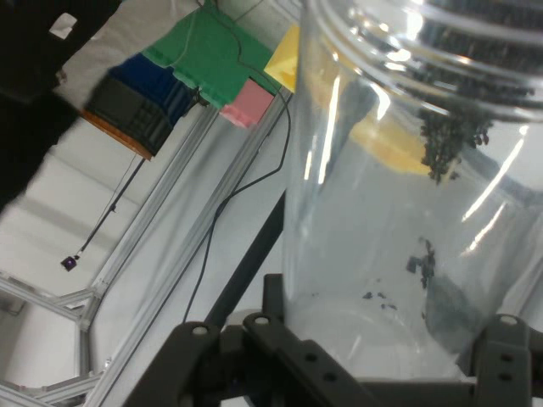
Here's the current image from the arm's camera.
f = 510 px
Depth-wise, of the spot at <83, 208> and the spot at <256, 77>, the nearer is the spot at <256, 77>.
In camera coordinates, the spot at <154, 67> has a depth of 8 ft.
A straight line from the spot at <83, 208> to the spot at <169, 230> would be 4 ft long.
The camera sees the spot at <197, 220> at a depth of 8 ft.
